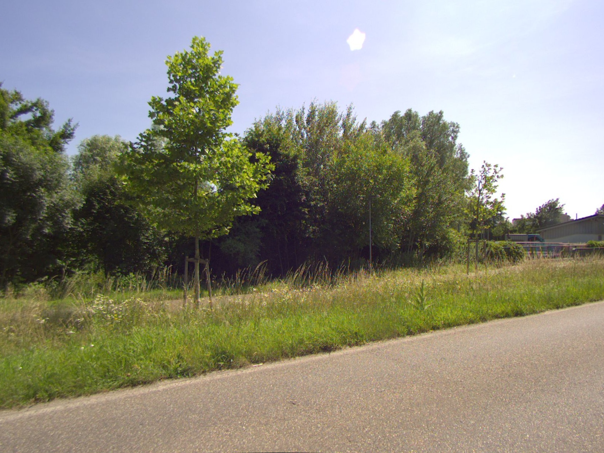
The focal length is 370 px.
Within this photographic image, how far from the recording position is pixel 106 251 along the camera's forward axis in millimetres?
17968

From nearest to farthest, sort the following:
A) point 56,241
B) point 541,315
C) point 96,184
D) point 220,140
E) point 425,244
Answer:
point 541,315
point 220,140
point 96,184
point 56,241
point 425,244

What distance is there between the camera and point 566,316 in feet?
22.8

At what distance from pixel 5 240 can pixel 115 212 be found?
180 inches

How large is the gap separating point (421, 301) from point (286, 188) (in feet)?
46.0

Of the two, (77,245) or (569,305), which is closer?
(569,305)

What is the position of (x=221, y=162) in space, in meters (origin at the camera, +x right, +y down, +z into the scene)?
(-2.05, -1.57, 9.35)

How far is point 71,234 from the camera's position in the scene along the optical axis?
56.2ft

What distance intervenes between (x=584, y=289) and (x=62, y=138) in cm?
2389

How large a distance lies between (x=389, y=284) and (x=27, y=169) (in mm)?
14840

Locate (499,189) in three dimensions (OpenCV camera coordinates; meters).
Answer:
(8.10, -1.47, 15.73)

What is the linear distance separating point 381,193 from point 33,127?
60.5ft

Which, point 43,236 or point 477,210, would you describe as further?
point 43,236

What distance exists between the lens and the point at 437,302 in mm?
6839

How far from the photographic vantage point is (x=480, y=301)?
7420 mm

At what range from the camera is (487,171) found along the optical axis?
15.6 m

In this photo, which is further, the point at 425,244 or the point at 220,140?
the point at 425,244

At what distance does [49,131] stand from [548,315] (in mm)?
23104

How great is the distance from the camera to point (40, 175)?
50.4 feet

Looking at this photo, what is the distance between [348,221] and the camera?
2103 centimetres

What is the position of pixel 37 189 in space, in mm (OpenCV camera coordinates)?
(-10912, -1479, 14767)

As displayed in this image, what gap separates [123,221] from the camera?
17356 millimetres

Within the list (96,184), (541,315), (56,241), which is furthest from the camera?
(56,241)
